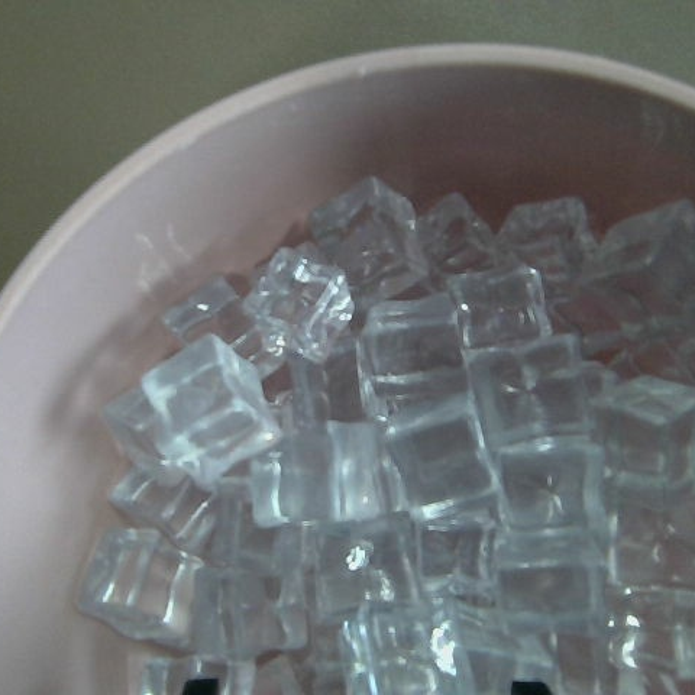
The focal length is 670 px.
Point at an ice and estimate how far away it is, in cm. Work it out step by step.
Position in the image: (215, 420)
Edges: (173, 356), (239, 461)
Apparent size = √((239 − 173)² + (461 − 356)²) = 124 px
Physical size ≈ 2.8 cm
Depth = focal length × physical size ÷ apparent size = 670 × 2.8 ÷ 124 = 15.1 cm
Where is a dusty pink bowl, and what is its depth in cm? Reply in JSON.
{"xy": [504, 126], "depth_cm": 13.5}
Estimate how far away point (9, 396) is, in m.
0.133
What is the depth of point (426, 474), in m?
0.155
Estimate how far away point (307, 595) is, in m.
0.164
